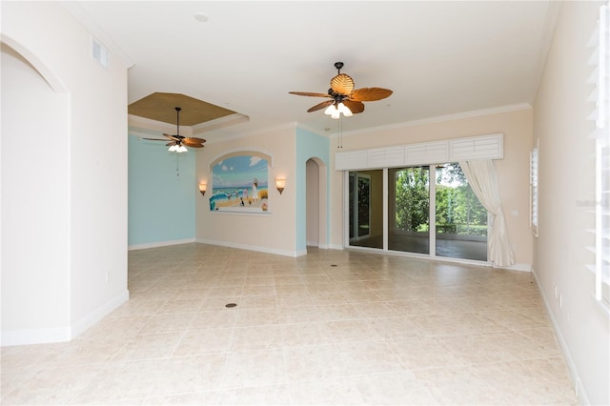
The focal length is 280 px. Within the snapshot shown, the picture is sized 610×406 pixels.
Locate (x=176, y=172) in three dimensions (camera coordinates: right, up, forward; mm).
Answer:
(-4036, 945, 8922)

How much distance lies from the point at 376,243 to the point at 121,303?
5.83 m

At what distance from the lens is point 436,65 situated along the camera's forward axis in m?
4.05

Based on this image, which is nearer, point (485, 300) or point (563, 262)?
point (563, 262)

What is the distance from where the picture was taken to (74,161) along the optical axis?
2906mm

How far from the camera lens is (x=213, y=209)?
882 centimetres

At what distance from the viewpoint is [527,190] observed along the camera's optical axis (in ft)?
18.2

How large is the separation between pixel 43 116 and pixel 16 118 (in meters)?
0.22

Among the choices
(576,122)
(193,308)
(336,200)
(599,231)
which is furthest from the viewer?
(336,200)

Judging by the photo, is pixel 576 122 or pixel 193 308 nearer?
pixel 576 122

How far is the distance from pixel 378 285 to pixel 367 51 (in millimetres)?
3527

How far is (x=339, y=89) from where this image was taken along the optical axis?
363cm

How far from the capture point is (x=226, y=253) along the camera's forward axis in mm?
7535

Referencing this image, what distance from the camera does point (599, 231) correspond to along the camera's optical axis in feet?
4.94

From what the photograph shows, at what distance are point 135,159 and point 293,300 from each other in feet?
21.7

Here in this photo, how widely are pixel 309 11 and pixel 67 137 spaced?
2.76m

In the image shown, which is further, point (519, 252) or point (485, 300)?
point (519, 252)

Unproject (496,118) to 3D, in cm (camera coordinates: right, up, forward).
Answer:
(395, 174, 585)

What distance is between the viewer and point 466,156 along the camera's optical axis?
6082 mm

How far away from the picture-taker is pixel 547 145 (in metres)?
3.58

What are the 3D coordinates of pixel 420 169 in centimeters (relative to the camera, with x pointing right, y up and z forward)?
(280, 82, 686)

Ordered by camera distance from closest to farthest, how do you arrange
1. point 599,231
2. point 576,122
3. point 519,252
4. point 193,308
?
1. point 599,231
2. point 576,122
3. point 193,308
4. point 519,252

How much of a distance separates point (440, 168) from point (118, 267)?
648 cm
